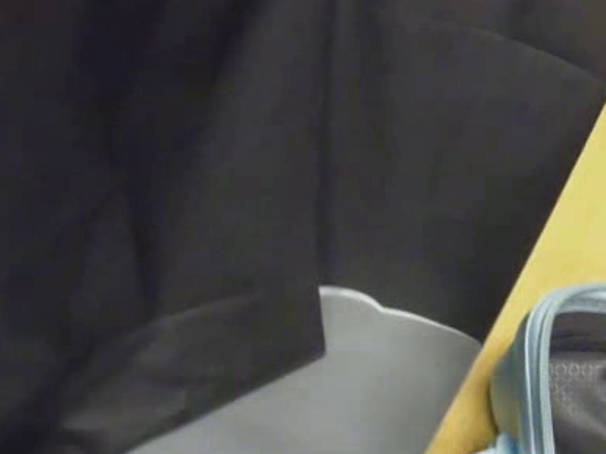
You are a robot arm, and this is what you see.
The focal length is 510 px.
more distant: the point at (234, 180) or the point at (342, 160) = point at (342, 160)
more distant of the point at (176, 47) / the point at (561, 113) = point at (561, 113)
the point at (515, 126) / the point at (561, 113) distance (m) = 0.07
